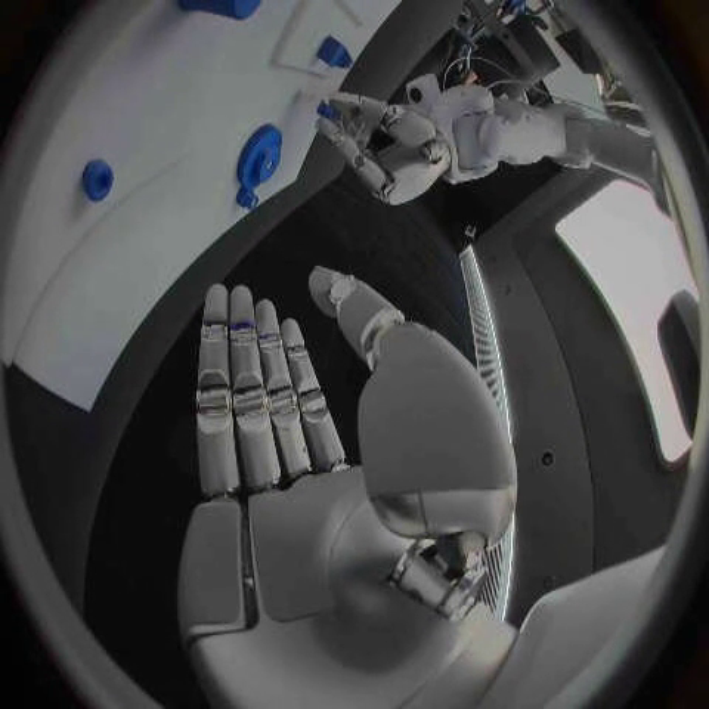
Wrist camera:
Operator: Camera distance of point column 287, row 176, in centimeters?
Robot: 26.4 cm.
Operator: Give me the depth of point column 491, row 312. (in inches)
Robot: 68.2 in.
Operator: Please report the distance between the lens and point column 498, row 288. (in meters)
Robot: 1.733 m.
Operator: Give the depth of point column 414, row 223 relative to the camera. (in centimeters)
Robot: 179.9 cm.
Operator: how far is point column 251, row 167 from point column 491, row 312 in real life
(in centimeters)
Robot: 223.9 cm.
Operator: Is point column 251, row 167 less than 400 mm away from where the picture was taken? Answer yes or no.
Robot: Yes.
